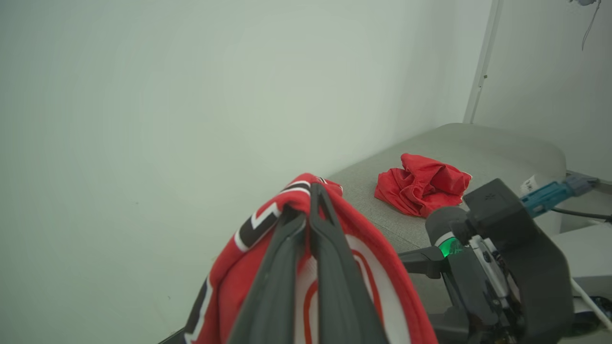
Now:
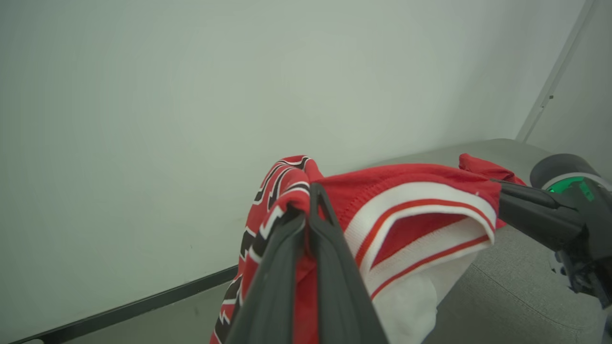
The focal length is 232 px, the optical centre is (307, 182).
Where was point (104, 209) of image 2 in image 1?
[76, 279]
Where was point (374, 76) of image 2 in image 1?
[314, 97]
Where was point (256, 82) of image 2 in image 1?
[202, 128]
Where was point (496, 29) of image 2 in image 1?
[417, 31]
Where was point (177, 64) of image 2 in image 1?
[120, 130]
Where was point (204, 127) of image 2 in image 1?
[160, 180]
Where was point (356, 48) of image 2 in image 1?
[290, 77]
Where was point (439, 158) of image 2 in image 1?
[392, 155]
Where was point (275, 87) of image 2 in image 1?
[220, 128]
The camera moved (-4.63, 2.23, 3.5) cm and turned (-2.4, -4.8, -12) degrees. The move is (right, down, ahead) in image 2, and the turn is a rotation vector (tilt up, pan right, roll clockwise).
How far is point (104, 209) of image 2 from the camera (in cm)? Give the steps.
Same point in image 1: (76, 279)
Lens distortion: too large to triangulate
Depth ≈ 39.3 cm
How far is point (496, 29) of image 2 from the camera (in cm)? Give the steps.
Same point in image 1: (417, 31)
Lens distortion: too large to triangulate
Depth ≈ 72.1 cm
